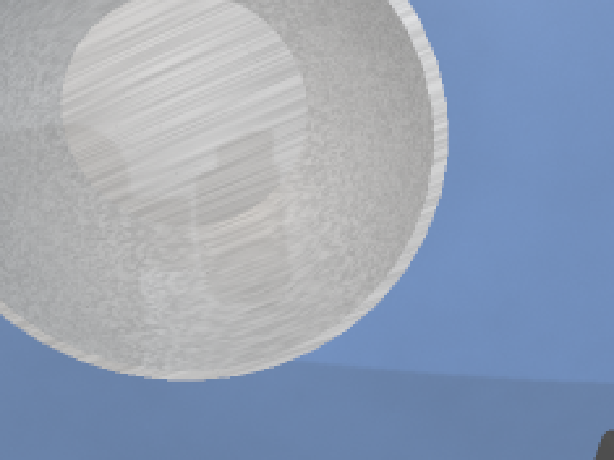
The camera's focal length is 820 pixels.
The distance between the camera and the bowl @ (176, 126) comes out to twenty-one centimetres.
The Euclidean distance from the bowl @ (176, 126) to the spot at pixel (215, 314) measures five centimetres.
The distance separating the spot at pixel (244, 179) and the spot at pixel (390, 249) is roughly five centimetres.
The distance between the camera and the spot at pixel (27, 246) comes out to twenty centimetres.
The distance between the lens and the spot at pixel (220, 273) is twenty-two centimetres.
The photo places the spot at pixel (244, 179) at a depth of twenty-two centimetres.
